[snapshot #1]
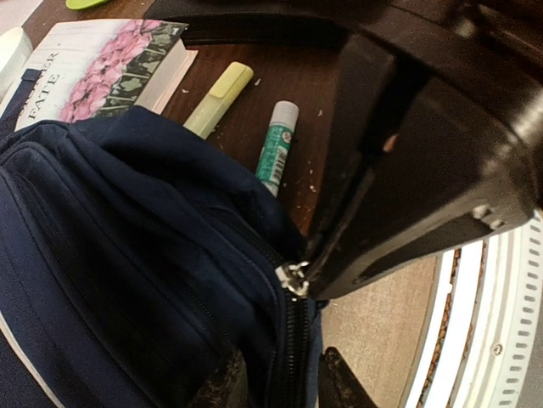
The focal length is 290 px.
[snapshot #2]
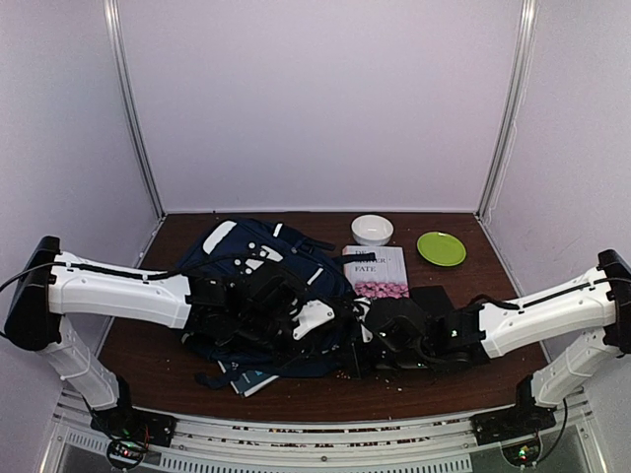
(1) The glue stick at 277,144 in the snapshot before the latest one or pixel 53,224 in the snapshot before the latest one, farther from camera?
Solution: the glue stick at 277,144 in the snapshot before the latest one
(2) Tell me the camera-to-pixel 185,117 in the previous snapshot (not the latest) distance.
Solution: roughly 23.3 cm
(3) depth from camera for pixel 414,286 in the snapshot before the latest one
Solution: roughly 19.6 cm
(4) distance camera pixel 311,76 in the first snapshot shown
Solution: roughly 24.2 cm
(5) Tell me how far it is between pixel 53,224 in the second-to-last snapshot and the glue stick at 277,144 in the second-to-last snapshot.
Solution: roughly 15.5 cm
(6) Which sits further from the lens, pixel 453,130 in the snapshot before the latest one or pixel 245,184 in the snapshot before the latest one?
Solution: pixel 245,184 in the snapshot before the latest one
